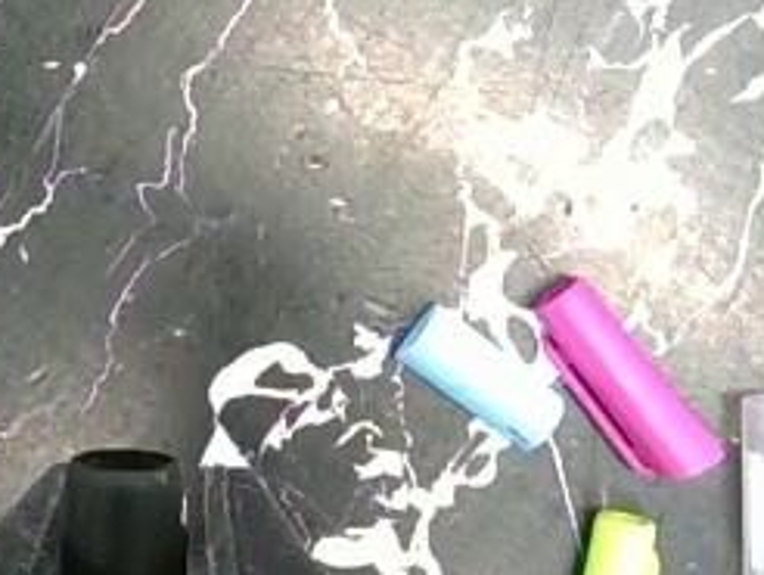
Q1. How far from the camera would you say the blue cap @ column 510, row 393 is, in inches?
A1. It's about 8.7 in away.

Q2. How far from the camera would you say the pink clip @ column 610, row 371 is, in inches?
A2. It's about 8.6 in away.

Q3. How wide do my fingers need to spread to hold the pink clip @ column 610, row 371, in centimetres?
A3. About 1.5 cm, judging by the image.

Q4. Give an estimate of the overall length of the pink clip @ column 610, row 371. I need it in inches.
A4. It's about 1.6 in long.

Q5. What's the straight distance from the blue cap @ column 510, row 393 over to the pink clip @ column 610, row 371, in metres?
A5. approx 0.018 m

